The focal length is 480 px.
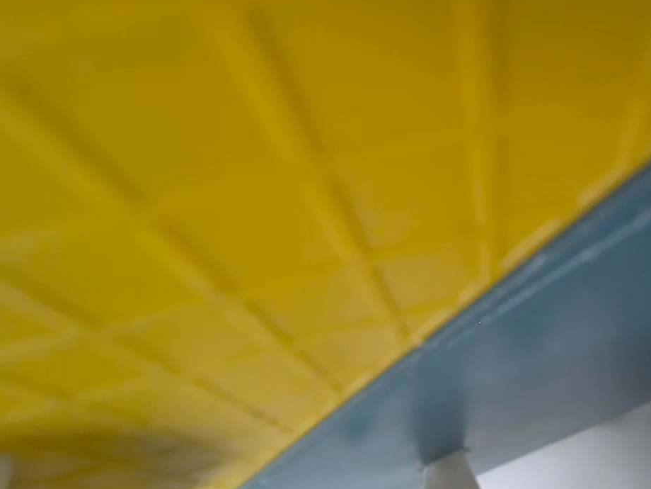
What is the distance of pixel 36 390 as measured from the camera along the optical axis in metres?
0.06

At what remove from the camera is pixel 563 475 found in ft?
0.35

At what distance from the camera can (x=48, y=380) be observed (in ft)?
0.20

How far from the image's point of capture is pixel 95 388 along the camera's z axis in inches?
2.48

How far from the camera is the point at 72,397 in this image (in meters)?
0.06

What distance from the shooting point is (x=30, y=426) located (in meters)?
0.07

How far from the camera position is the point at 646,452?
90 millimetres
